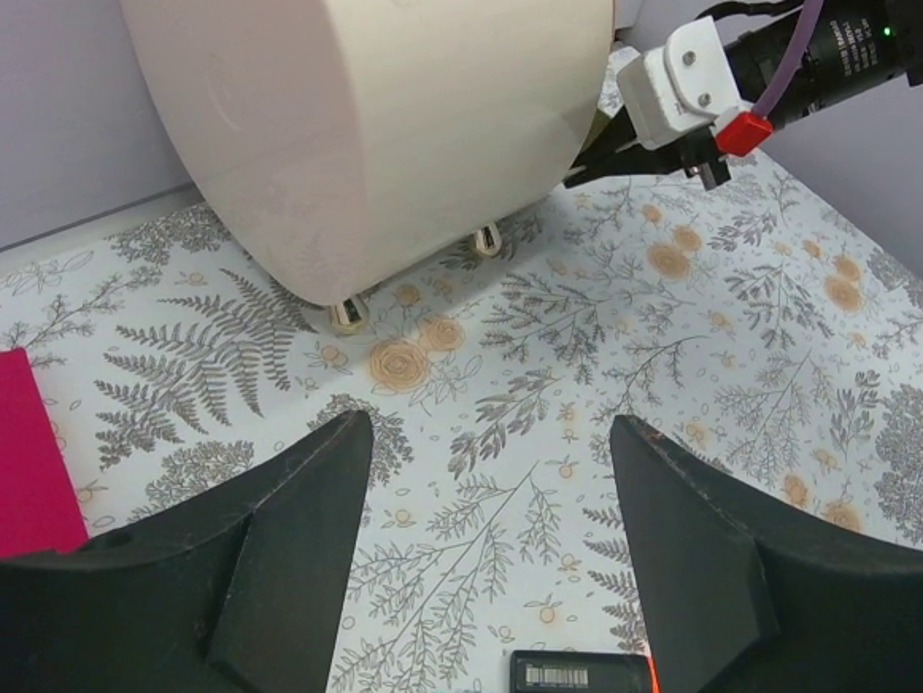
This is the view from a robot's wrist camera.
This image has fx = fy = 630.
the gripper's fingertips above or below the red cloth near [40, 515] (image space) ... above
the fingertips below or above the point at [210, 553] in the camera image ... above
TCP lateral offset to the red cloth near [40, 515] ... left by 21 cm
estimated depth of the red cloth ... 29 cm
